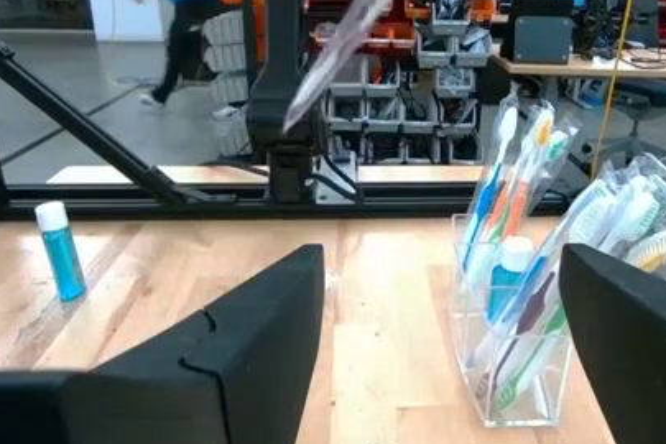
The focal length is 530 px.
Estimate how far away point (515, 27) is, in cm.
212.5
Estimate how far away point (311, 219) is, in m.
0.659
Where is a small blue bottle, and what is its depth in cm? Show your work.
Location: (53, 222)
Endpoints: (47, 202), (75, 299)
Size in the image = sqrt((75 - 47)^2 + (299 - 202)^2) = 101 px
Actual size ≈ 9.6 cm
Depth = focal length * actual size / size in the image = 530 * 9.6 / 101 = 50.4 cm
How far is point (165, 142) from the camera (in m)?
3.122
